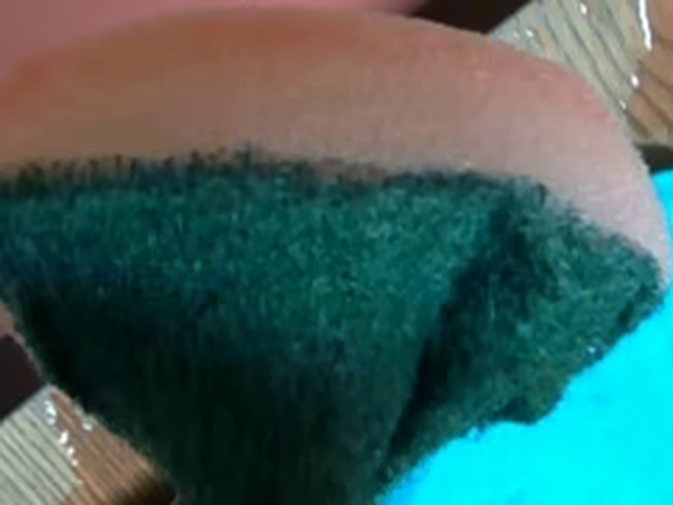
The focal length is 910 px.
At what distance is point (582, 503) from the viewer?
0.355 m

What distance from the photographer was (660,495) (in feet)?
1.205

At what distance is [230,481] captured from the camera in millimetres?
68

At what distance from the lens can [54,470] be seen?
0.937 ft

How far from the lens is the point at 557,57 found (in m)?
0.293

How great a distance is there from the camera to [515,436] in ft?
1.096

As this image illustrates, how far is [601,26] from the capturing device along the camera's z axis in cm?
29.5

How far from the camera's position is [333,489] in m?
0.069
